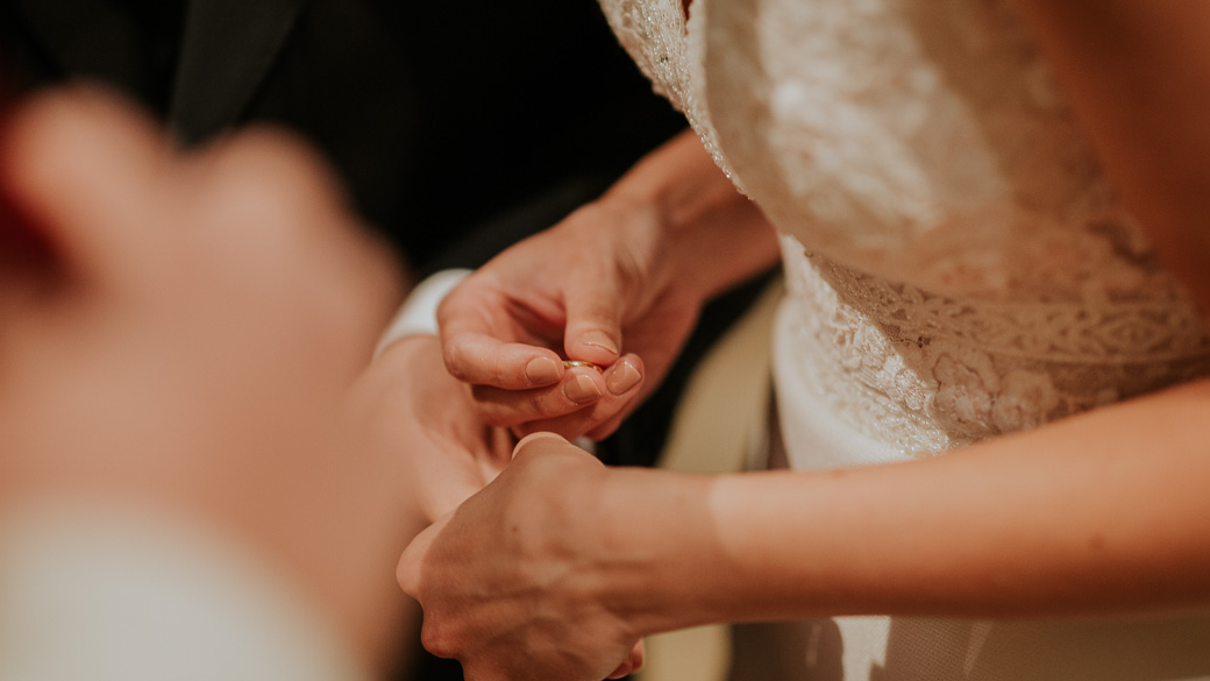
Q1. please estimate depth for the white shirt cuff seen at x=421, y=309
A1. 378 millimeters

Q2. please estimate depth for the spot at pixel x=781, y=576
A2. 206 millimeters

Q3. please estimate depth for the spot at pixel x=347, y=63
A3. 461 millimeters

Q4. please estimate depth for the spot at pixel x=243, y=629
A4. 304 millimeters

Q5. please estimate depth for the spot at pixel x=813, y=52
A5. 190 millimeters

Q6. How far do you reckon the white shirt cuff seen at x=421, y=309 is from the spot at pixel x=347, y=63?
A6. 160 millimeters

